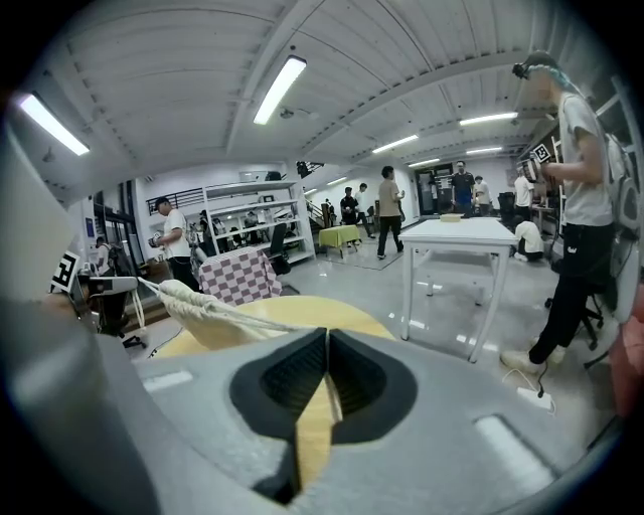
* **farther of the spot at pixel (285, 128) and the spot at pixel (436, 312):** The spot at pixel (285, 128)
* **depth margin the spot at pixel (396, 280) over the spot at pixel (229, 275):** 2ft
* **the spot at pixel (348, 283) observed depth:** 7ft
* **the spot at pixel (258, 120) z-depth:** 6ft
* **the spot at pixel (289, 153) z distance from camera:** 12ft
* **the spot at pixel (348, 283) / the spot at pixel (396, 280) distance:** 2ft
